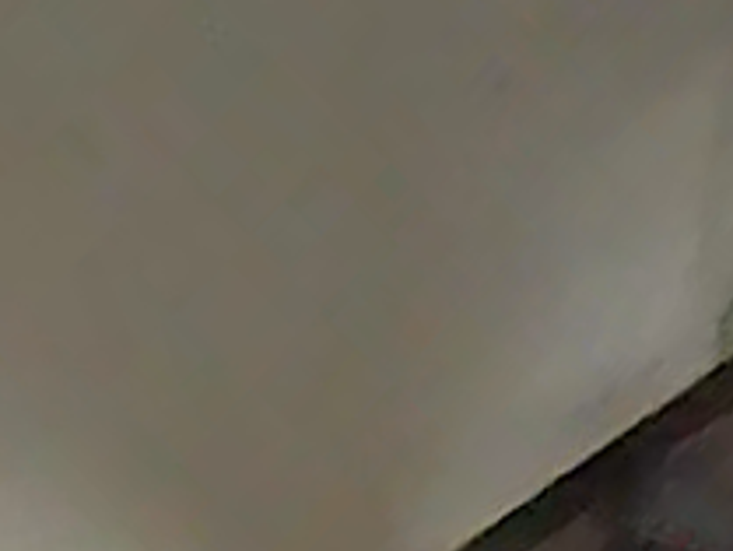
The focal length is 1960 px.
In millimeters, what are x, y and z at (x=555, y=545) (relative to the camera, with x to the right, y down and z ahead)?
(121, 173, 1251)

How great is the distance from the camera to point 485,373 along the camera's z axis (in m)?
1.172

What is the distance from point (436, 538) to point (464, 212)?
23.3 centimetres

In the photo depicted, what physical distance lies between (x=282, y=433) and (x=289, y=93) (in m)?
0.229

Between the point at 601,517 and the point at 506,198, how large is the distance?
0.271 m

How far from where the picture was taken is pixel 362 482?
120.1cm

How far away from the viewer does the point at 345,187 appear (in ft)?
3.617

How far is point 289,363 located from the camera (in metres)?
1.167

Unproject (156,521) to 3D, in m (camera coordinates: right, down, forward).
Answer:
(-0.124, 0.147, 1.197)

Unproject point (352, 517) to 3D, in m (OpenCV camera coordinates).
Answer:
(-0.008, 0.148, 1.210)

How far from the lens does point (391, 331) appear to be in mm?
1157

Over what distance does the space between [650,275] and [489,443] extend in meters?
0.158

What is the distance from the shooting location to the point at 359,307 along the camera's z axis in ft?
3.758

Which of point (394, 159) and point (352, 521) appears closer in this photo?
point (394, 159)

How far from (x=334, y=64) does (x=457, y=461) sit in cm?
28.1

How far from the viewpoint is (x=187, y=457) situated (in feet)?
3.903

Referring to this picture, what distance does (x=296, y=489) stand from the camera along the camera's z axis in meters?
1.201

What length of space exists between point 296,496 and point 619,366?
211 mm

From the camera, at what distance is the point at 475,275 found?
1.132m

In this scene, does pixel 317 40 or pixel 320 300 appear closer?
pixel 317 40

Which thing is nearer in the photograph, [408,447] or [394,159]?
[394,159]
